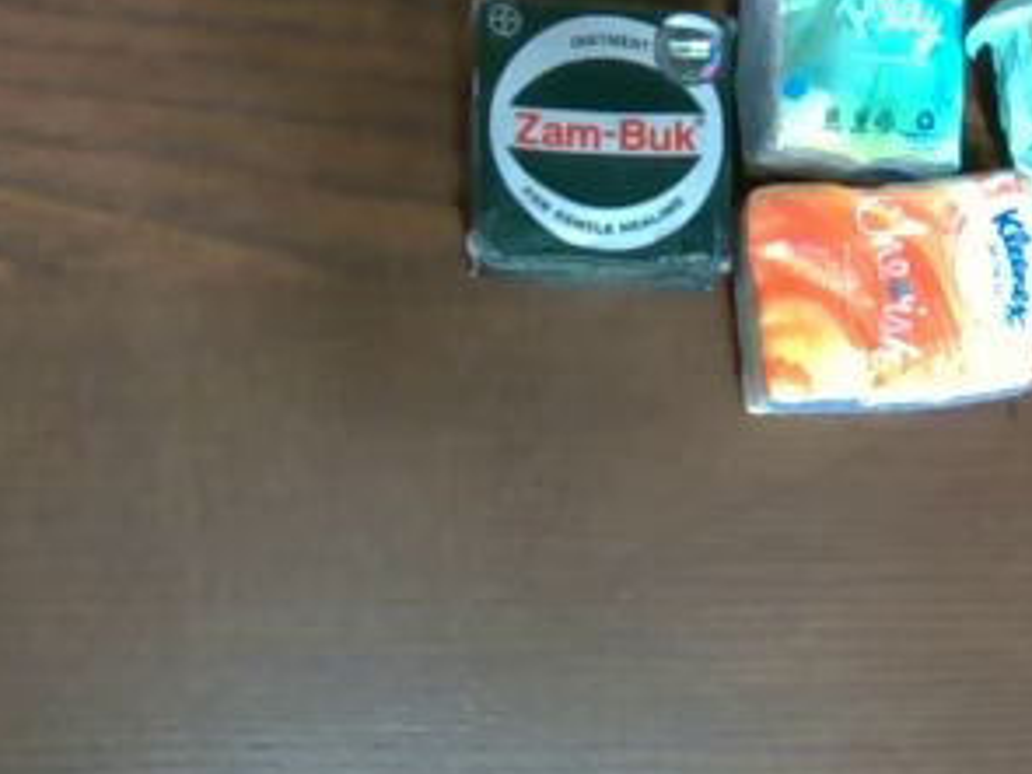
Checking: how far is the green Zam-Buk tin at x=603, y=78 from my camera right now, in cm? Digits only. 26.9
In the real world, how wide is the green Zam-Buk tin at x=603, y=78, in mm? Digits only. 62
